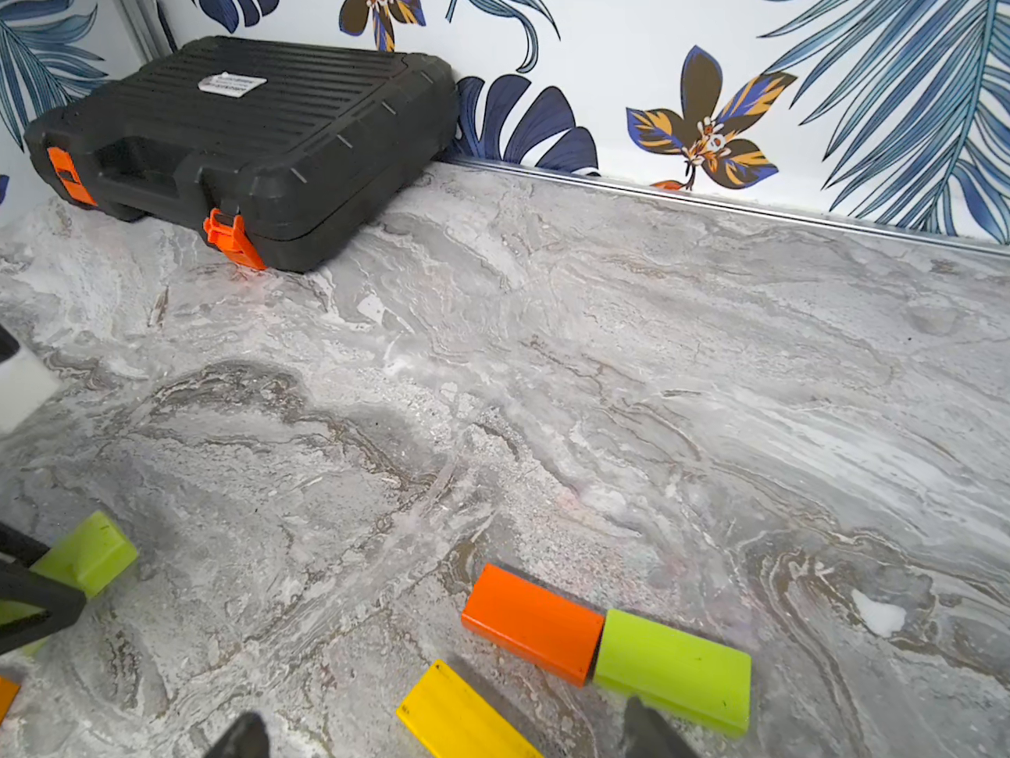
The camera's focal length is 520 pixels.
the yellow block at <472, 744> distance from the orange block at <532, 620> ... 6 cm
sensor-to-yellow block at <472, 744> distance ... 22 cm
the orange block at <532, 620> estimated length ... 6 cm
the orange block at <532, 620> depth from viewpoint ... 24 cm
